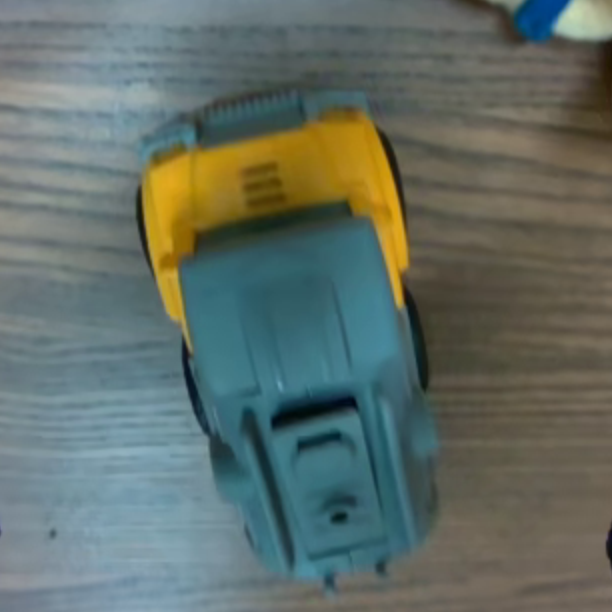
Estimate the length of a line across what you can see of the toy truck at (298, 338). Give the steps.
Real size ≈ 10.9 cm
Opposite edges: (247, 99), (348, 571)
Size in the image = √((348 − 247)² + (571 − 99)²) = 483 px
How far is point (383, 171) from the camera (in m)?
0.142
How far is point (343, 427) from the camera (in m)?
0.124
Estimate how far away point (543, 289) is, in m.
0.196
